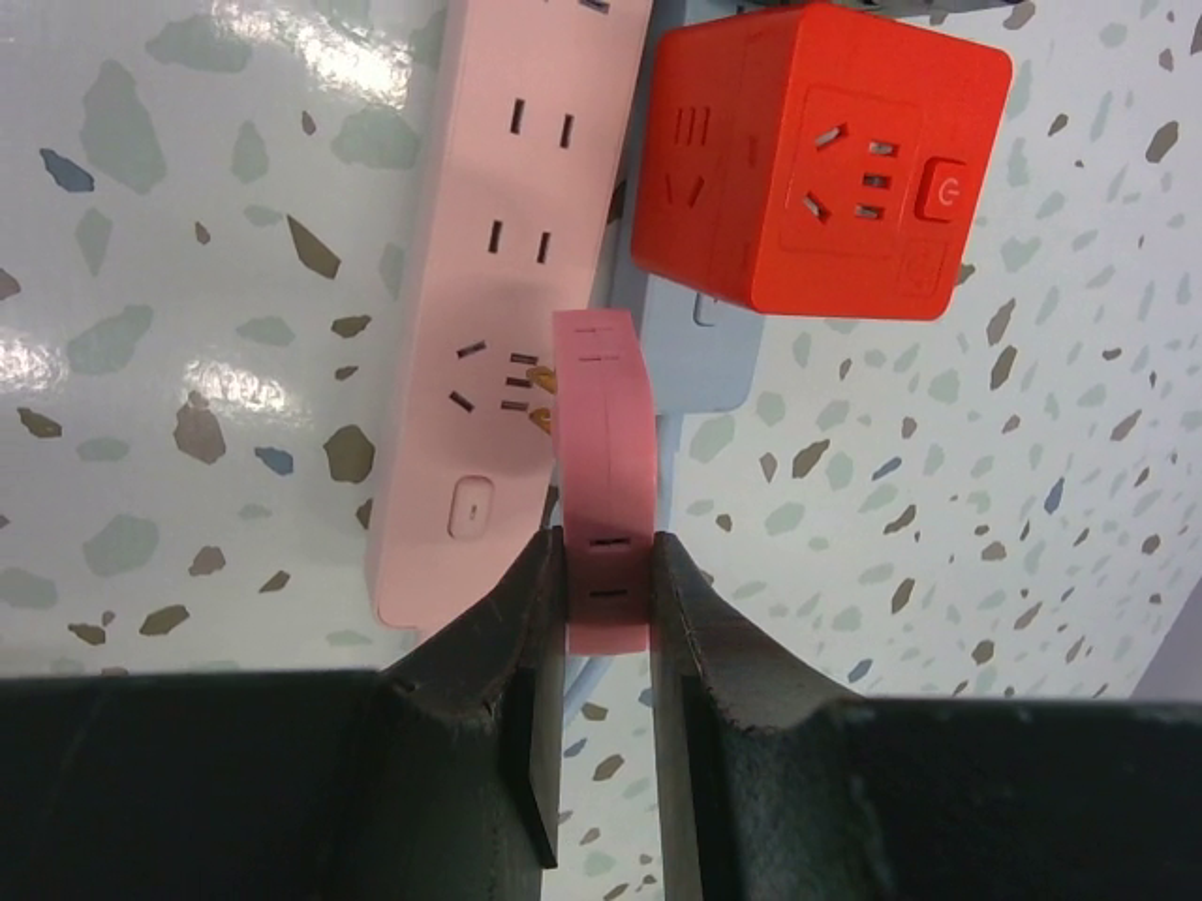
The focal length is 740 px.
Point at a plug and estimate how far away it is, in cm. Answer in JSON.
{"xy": [603, 442], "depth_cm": 12.5}
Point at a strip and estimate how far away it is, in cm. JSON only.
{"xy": [500, 246], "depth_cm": 18.1}
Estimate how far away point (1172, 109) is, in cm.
30.6
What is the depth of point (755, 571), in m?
0.317
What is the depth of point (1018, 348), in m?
0.328
